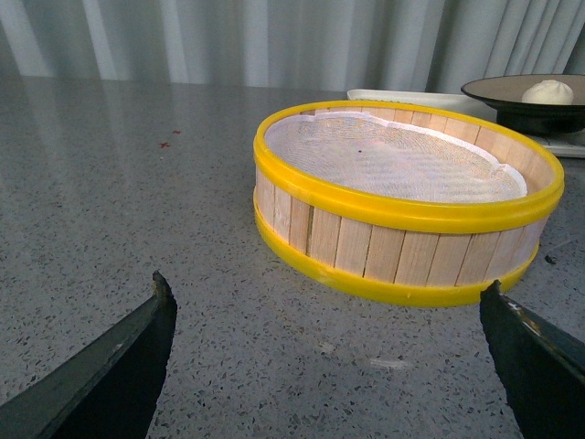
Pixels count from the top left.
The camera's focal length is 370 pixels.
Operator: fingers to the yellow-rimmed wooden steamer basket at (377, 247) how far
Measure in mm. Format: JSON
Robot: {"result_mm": 100}
